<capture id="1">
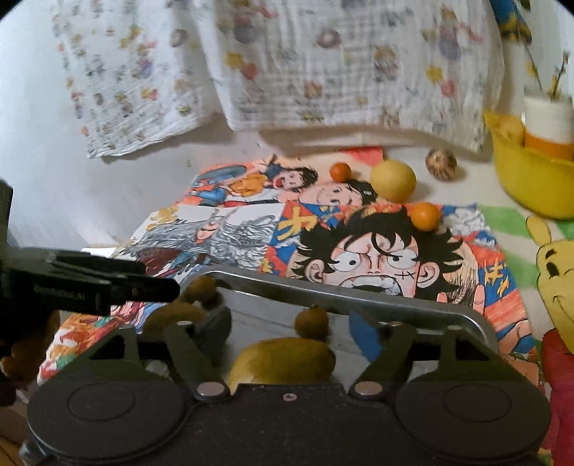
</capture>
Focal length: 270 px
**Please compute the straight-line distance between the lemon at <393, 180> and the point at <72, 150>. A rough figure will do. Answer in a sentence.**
It's about 95 cm.

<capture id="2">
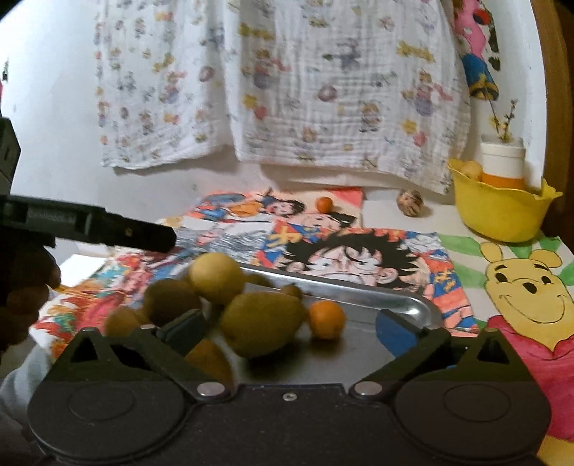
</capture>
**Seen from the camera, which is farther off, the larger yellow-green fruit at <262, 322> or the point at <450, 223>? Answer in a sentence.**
The point at <450, 223> is deeper.

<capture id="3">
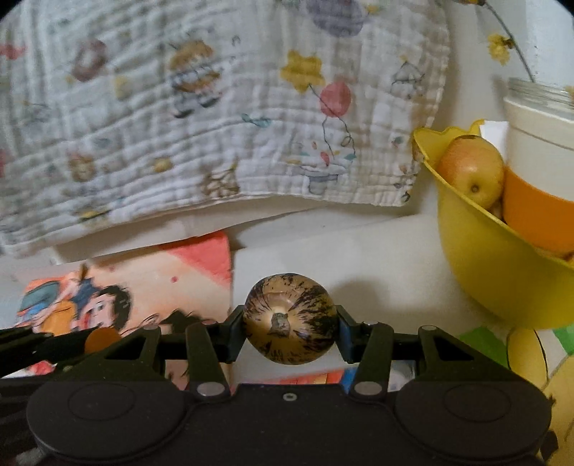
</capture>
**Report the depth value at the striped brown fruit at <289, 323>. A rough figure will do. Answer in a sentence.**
Its depth is about 12 cm.

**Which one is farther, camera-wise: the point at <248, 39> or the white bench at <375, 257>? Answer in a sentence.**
I think the white bench at <375, 257>.

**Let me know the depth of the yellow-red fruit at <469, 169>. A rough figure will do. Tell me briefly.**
Depth: 15 cm.

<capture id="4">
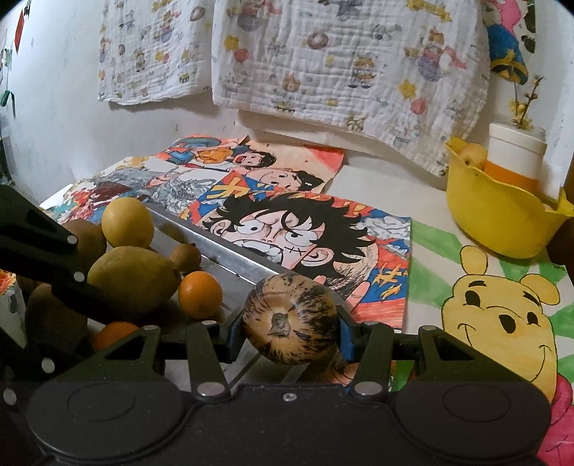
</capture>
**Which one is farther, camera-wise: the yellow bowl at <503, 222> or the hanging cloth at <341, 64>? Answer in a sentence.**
It's the hanging cloth.

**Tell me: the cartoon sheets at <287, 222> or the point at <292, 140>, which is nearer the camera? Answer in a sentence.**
The cartoon sheets at <287, 222> are closest.

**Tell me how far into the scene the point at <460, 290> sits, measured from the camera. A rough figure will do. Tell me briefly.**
Somewhere near 22 cm.

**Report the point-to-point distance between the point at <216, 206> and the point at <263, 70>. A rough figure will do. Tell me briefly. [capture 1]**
Approximately 23 cm.

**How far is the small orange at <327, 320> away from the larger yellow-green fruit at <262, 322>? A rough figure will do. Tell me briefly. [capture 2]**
About 6 cm, straight-line.

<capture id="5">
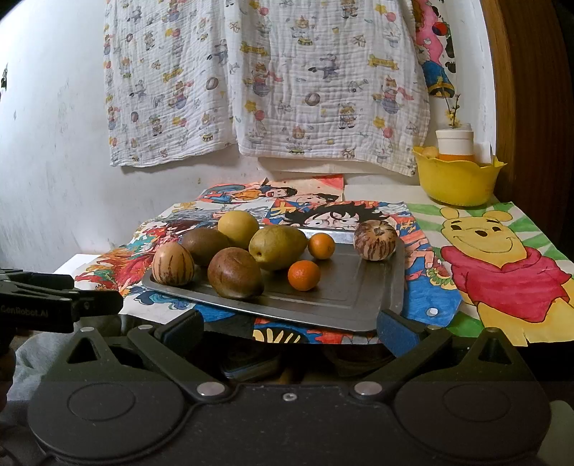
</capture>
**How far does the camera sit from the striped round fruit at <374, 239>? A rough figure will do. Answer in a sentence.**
I'd say 30 cm.

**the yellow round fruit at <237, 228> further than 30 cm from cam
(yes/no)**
yes

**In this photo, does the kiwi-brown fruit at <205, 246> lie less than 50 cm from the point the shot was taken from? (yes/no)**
yes

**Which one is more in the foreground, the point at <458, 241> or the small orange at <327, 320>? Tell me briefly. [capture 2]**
Going with the small orange at <327, 320>.

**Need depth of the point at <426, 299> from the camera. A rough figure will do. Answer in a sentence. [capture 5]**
That's 22 cm.

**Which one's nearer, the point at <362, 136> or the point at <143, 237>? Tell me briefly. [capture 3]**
The point at <362, 136>, I think.

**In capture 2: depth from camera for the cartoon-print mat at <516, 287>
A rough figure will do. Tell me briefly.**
Around 25 cm.

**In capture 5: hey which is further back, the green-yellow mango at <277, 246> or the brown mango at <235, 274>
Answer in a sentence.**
The green-yellow mango is farther.

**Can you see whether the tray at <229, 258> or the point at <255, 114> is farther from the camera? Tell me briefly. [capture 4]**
The point at <255, 114>, by depth.

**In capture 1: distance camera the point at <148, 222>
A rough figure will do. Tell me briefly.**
About 41 cm from the camera.

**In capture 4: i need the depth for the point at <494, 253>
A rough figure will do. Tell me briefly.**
Around 27 cm.

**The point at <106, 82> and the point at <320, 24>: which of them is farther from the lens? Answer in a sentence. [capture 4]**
The point at <106, 82> is deeper.

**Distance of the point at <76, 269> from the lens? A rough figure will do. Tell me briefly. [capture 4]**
Roughly 12 cm.

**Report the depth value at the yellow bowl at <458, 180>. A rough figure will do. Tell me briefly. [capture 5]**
About 41 cm from the camera.

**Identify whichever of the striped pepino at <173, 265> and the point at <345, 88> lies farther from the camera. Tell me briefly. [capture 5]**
The point at <345, 88>, I'd say.

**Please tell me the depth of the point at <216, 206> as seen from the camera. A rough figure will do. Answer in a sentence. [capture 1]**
I'd estimate 43 cm.

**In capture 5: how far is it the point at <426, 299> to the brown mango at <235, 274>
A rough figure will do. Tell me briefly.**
Just about 18 cm.

